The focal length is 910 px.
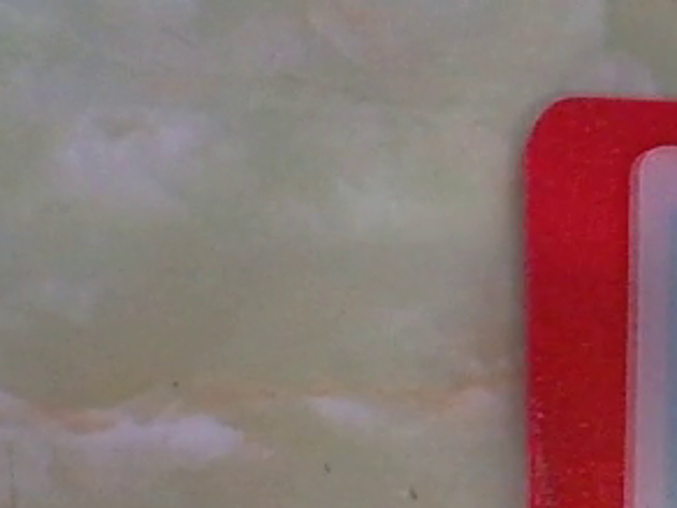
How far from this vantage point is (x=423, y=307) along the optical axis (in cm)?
10.2

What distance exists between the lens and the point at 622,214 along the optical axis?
0.11 metres

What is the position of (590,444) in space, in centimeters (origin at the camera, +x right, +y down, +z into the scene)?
(2.8, 2.1, 10.2)

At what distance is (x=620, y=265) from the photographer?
0.10 metres

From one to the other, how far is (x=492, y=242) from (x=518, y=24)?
0.081 feet

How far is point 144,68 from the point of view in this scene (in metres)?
0.10

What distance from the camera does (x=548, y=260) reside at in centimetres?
10.4

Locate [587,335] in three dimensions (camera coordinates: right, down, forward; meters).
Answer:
(0.028, 0.009, 0.104)

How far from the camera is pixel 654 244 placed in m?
0.11

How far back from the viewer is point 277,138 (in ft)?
0.34

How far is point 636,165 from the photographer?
107 millimetres

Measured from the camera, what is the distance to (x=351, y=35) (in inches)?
4.11

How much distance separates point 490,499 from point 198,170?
49 mm

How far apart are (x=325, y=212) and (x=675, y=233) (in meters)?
0.04

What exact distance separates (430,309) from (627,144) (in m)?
0.03

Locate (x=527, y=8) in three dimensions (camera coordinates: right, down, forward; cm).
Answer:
(2.1, -2.7, 10.7)

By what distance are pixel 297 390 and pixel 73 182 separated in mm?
33

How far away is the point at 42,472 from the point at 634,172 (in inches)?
2.90
